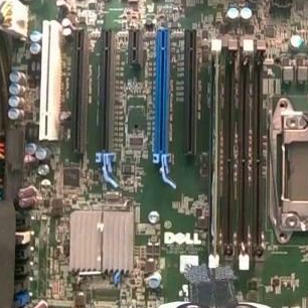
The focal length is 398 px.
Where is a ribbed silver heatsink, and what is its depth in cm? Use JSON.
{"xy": [101, 241], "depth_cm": 28.2}
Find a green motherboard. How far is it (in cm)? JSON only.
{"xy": [172, 211], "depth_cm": 28.7}
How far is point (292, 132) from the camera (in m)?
0.279
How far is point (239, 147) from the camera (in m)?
0.286
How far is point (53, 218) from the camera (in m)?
0.290
